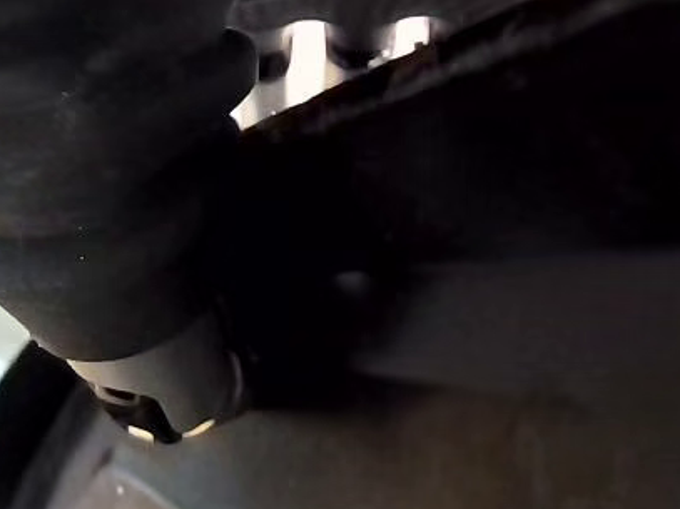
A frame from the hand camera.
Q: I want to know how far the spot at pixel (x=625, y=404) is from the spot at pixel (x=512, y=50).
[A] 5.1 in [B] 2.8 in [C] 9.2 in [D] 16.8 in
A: B
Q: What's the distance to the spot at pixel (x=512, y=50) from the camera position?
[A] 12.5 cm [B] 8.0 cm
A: B
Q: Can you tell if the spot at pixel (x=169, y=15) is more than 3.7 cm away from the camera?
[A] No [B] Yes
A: B
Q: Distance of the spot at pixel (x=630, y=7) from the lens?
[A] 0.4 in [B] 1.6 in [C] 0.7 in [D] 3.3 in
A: D
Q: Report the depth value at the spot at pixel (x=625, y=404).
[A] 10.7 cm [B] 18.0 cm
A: A
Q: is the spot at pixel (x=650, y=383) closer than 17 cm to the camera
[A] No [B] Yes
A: B
